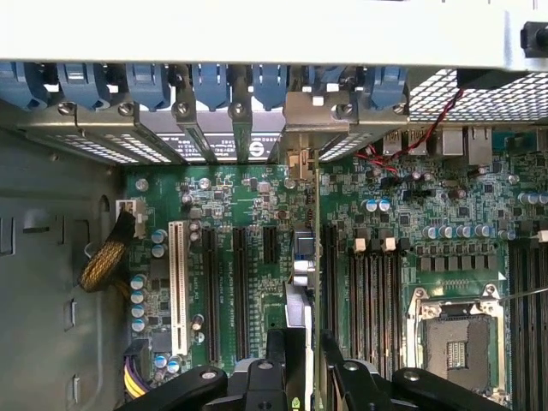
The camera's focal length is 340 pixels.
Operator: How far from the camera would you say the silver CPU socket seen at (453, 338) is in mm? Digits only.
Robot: 245
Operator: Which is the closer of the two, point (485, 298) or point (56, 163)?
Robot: point (56, 163)
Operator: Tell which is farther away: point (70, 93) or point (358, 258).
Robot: point (358, 258)
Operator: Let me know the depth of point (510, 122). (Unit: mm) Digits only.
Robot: 215
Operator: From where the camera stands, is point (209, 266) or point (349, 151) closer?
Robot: point (349, 151)
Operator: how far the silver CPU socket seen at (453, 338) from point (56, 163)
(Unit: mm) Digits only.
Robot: 276
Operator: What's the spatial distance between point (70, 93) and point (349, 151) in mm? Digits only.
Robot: 140
